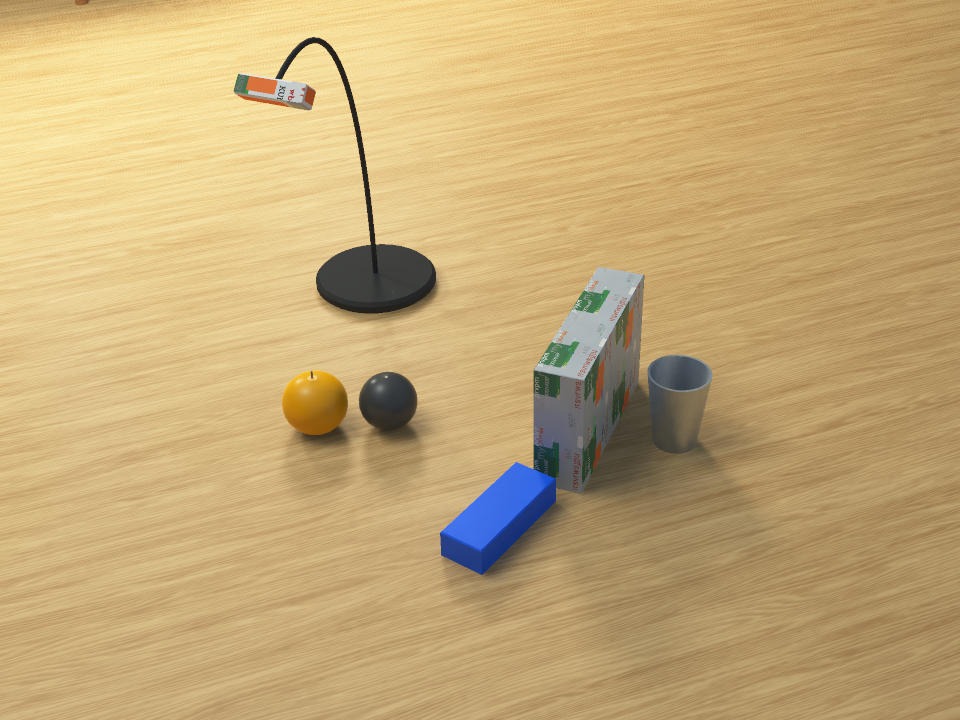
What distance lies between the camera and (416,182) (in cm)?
210.9

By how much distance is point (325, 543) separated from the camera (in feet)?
4.648

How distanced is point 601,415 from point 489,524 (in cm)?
19.9

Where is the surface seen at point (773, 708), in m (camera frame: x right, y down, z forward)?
(0.271, 0.322, 1.219)

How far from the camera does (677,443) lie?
1.518 metres

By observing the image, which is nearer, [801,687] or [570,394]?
[801,687]

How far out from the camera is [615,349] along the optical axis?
149.0 centimetres

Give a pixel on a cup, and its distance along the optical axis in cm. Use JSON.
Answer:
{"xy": [677, 406], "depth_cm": 148.0}

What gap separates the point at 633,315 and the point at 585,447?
188 millimetres

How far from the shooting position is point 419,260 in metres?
1.871

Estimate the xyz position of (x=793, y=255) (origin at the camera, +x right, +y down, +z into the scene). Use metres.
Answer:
(0.450, -0.150, 1.894)

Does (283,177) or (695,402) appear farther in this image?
(283,177)

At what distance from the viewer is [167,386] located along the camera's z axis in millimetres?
1662

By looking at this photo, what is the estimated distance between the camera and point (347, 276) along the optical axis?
183.9 centimetres

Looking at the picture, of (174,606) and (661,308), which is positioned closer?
(174,606)

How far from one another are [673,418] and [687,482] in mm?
74

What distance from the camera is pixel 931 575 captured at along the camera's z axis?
135.7 cm

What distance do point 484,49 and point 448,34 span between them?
0.111 meters

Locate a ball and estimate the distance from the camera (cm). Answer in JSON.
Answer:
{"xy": [388, 401], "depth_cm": 153.2}
